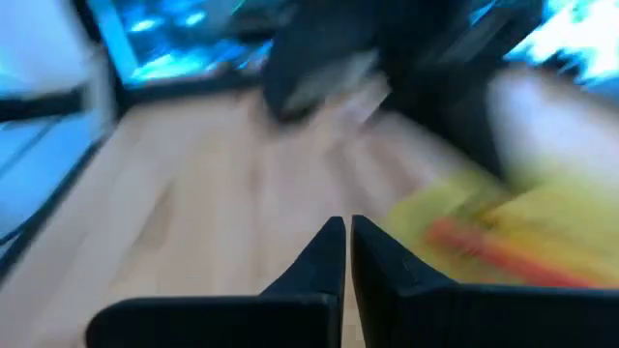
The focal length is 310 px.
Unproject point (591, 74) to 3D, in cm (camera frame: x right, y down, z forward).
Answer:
(42.2, -15.6, 47.8)

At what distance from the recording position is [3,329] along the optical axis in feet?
0.76

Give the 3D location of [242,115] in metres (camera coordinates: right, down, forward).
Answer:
(-0.111, -0.094, 0.486)

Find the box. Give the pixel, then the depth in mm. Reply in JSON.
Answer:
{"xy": [522, 232], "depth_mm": 266}

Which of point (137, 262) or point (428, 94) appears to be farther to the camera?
point (137, 262)

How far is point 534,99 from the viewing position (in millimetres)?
456

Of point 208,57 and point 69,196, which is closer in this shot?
point 69,196

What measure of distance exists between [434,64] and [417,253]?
0.541 ft

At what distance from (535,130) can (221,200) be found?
0.39 m

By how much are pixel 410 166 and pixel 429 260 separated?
0.425 ft

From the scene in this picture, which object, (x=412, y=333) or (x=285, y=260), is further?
(x=285, y=260)

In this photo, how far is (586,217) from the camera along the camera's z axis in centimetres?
27.7

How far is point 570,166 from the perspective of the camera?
33.4cm

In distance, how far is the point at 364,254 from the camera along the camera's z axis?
0.257 ft

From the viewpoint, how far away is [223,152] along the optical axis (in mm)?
405

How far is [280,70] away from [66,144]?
0.48 metres

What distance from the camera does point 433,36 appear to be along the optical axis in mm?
144

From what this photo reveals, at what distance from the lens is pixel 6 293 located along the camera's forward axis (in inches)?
10.10
